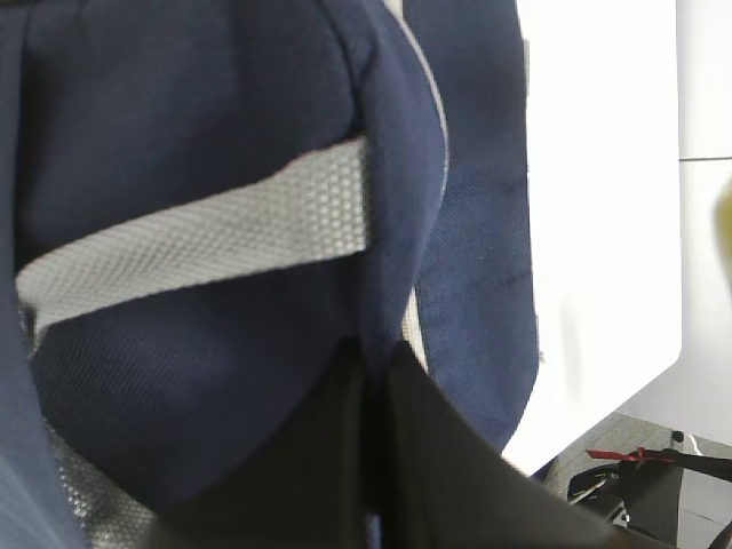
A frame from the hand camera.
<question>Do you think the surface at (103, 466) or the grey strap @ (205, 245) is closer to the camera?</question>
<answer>The grey strap @ (205, 245), I think.</answer>
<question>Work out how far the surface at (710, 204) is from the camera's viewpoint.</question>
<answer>It's roughly 71.3cm from the lens.</answer>
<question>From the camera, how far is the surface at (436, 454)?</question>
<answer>Roughly 7.5cm.</answer>
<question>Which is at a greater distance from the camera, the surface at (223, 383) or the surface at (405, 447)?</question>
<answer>It would be the surface at (223, 383).</answer>
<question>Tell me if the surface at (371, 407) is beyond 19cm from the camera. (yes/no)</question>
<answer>No.</answer>
